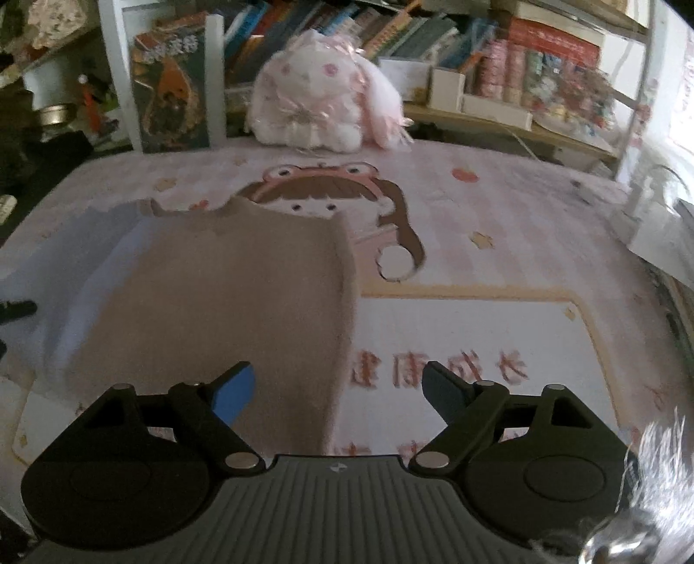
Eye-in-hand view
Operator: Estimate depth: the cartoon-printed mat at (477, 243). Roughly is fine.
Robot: That's 29 cm.
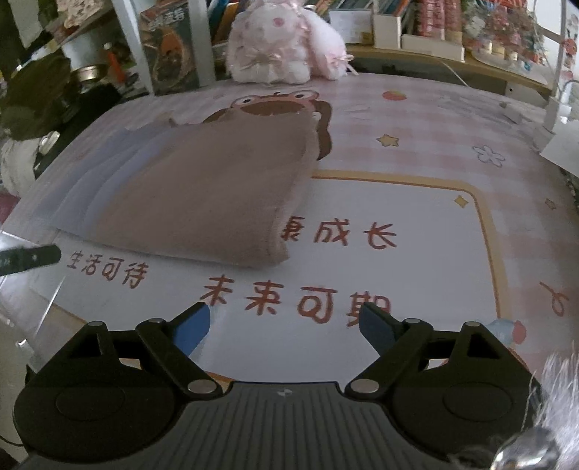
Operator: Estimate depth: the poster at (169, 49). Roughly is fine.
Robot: That's 45 cm.
